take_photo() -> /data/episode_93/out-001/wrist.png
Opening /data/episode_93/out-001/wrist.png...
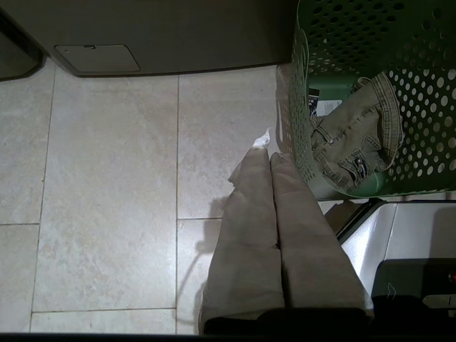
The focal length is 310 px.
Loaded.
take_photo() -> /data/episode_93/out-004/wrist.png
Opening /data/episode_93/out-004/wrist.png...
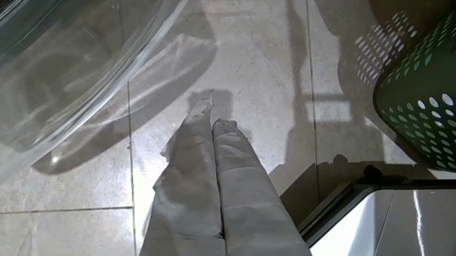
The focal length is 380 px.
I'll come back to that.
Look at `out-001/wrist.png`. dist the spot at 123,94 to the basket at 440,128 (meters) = 0.721
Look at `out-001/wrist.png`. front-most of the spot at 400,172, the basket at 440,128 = basket at 440,128
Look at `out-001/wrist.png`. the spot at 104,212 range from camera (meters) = 0.751
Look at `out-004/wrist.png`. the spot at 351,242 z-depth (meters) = 0.436
